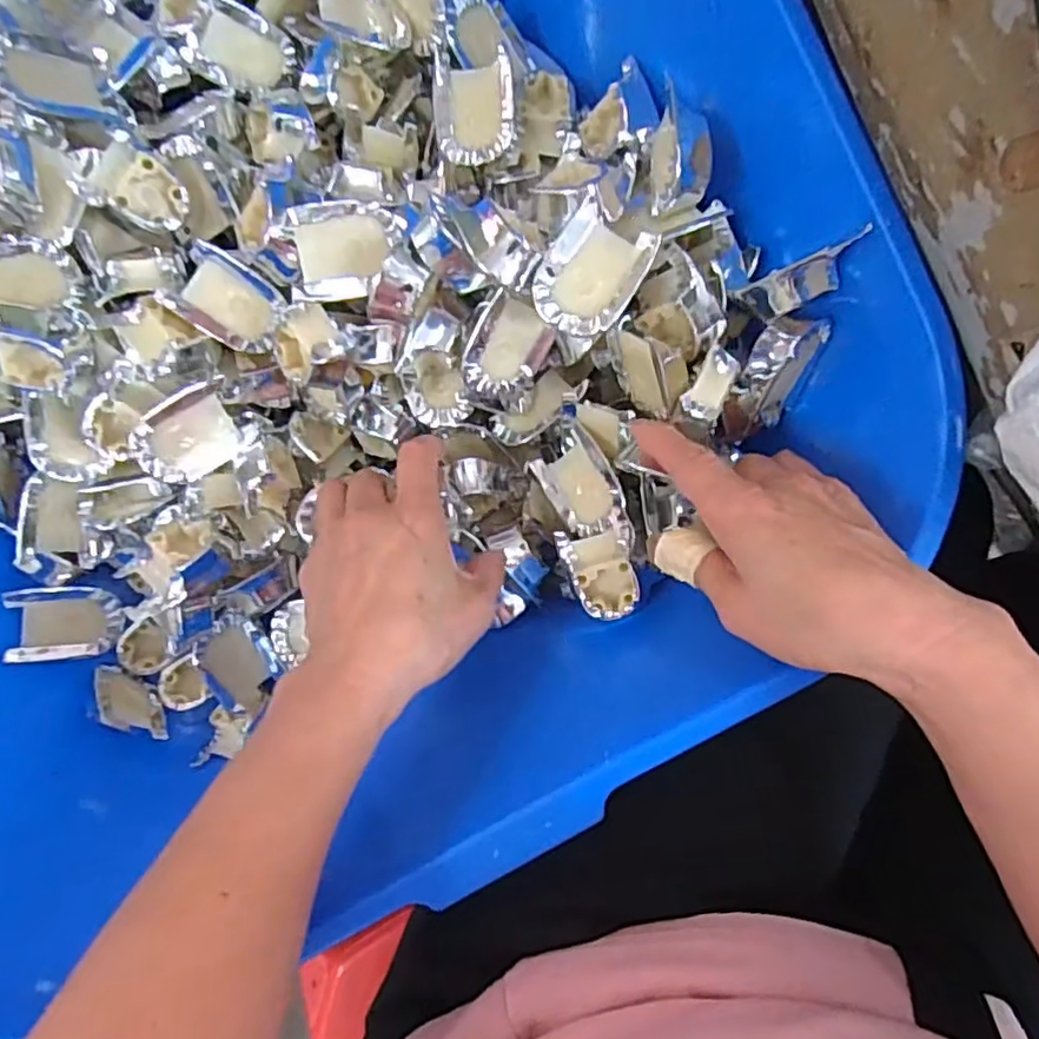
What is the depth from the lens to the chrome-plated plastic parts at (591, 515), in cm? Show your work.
Edge pixels: (544, 434), (633, 611)
True size across the view: about 10.1 cm
Size in pixels = sqrt((633 - 544)^2 + (611 - 434)^2) = 198 px
Focal length: about 700 px
Depth = focal length * true size / size in pixels = 700 * 10.1 / 198 = 35.7 cm
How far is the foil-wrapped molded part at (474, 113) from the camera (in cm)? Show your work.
Edge pixels: (499, 45), (499, 158)
True size across the view: about 5.6 cm
Size in pixels = 158 - 45 = 113 px
Depth = focal length * true size / size in pixels = 700 * 5.6 / 113 = 34.7 cm
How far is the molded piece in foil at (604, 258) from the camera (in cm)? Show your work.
Edge pixels: (647, 230), (581, 338)
True size across the view: about 5.5 cm
Size in pixels = sqrt((647 - 581)^2 + (338 - 230)^2) = 127 px
Depth = focal length * true size / size in pixels = 700 * 5.5 / 127 = 30.3 cm
